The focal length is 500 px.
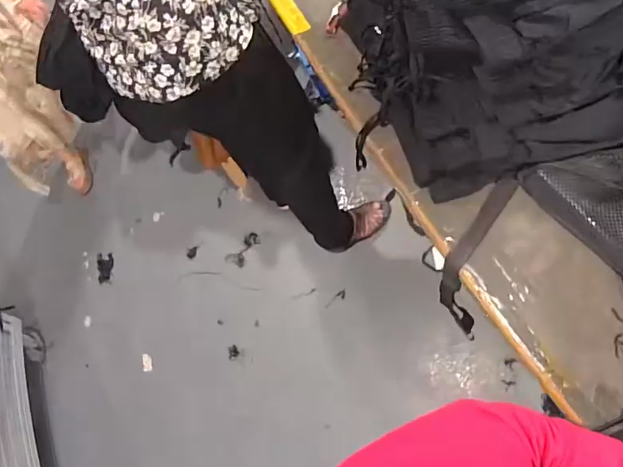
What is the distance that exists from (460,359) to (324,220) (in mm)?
505

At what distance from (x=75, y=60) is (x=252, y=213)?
2.408ft

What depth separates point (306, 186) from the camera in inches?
45.88

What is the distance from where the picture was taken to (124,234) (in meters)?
1.764

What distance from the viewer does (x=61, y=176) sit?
193.1 cm

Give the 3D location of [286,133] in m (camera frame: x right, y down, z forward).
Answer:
(-0.054, -0.202, 1.011)

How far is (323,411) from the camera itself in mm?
1327

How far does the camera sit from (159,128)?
130.6 centimetres

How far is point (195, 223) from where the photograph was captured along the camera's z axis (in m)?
1.683

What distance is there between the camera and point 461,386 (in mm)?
1205

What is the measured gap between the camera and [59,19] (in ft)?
3.753

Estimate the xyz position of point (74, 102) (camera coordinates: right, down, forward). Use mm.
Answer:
(-802, -372, 1450)

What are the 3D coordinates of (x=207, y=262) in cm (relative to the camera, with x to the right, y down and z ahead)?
(-34.4, 10.1, 159.8)

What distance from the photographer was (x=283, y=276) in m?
1.485
